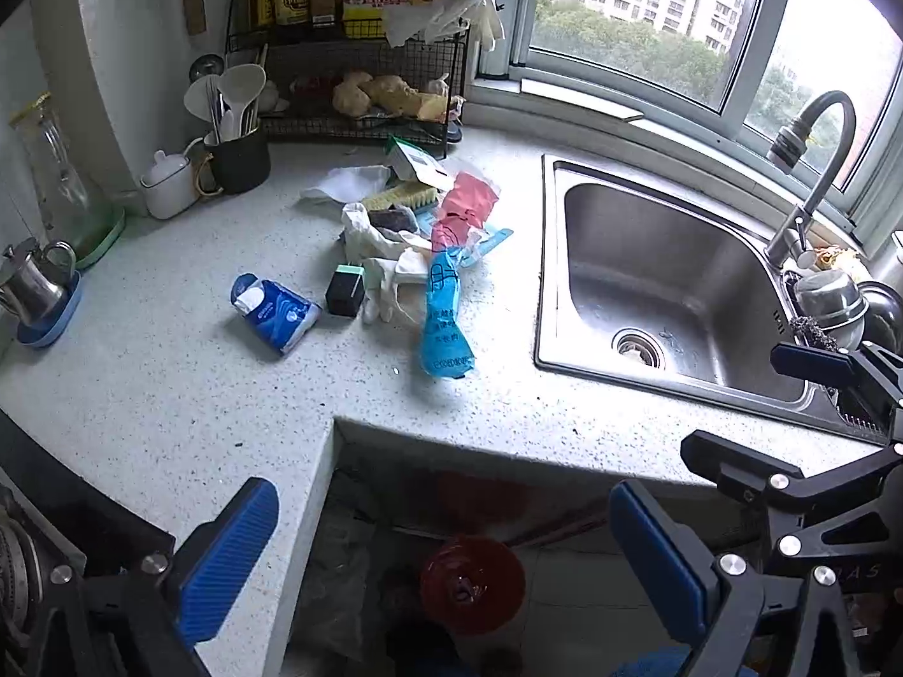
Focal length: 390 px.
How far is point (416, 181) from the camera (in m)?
0.391
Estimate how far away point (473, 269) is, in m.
0.389
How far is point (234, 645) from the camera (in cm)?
19.5
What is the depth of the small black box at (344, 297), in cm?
35.3
